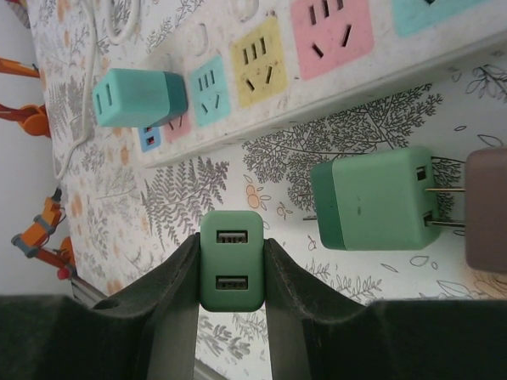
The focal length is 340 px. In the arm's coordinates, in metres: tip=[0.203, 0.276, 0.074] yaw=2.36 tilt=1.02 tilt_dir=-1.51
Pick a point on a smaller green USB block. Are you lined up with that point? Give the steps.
Smaller green USB block: pixel (232, 286)
Where the gripper would land if lowered straight down: (320, 218)
Gap right in the picture ≈ 0.016 m, after correcting for the viewing angle (in raw pixels, the point is left of the landing spot)
Gap up in the picture ≈ -0.008 m
Picture right, in the arm's axes = (cos(yaw), sin(yaw)) = (cos(2.36), sin(2.36)) = (-0.710, 0.704)
Picture up, in the arm's axes = (-sin(yaw), cos(yaw)) = (-0.704, -0.710)
Move = gap right · picture right + gap up · picture up = 0.016 · (-0.710, 0.704) + (-0.008) · (-0.704, -0.710) = (-0.006, 0.017) m
Target = tip + move = (0.203, 0.276) + (-0.006, 0.017) = (0.197, 0.293) m
Length of the move = √((-0.006)² + 0.017²) = 0.018 m
Lined up (within 0.02 m)? 0.018 < 0.02, so yes
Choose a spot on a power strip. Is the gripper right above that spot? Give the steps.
Power strip: pixel (266, 67)
Where the gripper would land if lowered straight down: (320, 218)
Gap right in the picture ≈ -0.015 m
Gap up in the picture ≈ 0.079 m
Picture right, in the arm's axes = (cos(yaw), sin(yaw)) = (cos(2.36), sin(2.36)) = (-0.710, 0.704)
Picture up, in the arm's axes = (-sin(yaw), cos(yaw)) = (-0.704, -0.710)
Move = gap right · picture right + gap up · picture up = -0.015 · (-0.710, 0.704) + 0.079 · (-0.704, -0.710) = (-0.045, -0.067) m
Target = tip + move = (0.203, 0.276) + (-0.045, -0.067) = (0.158, 0.209) m
Length of the move = √((-0.045)² + (-0.067)²) = 0.081 m
Lined up (within 0.02 m)? 0.081 ≥ 0.02, so no
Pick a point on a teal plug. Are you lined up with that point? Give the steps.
Teal plug: pixel (132, 98)
Where the gripper would land if lowered straight down: (320, 218)
Gap right in the picture ≈ -0.082 m
Gap up in the picture ≈ 0.065 m
Picture right, in the arm's axes = (cos(yaw), sin(yaw)) = (cos(2.36), sin(2.36)) = (-0.710, 0.704)
Picture up, in the arm's axes = (-sin(yaw), cos(yaw)) = (-0.704, -0.710)
Move = gap right · picture right + gap up · picture up = -0.082 · (-0.710, 0.704) + 0.065 · (-0.704, -0.710) = (0.012, -0.104) m
Target = tip + move = (0.203, 0.276) + (0.012, -0.104) = (0.215, 0.172) m
Length of the move = √(0.012² + (-0.104)²) = 0.105 m
Lined up (within 0.02 m)? 0.105 ≥ 0.02, so no
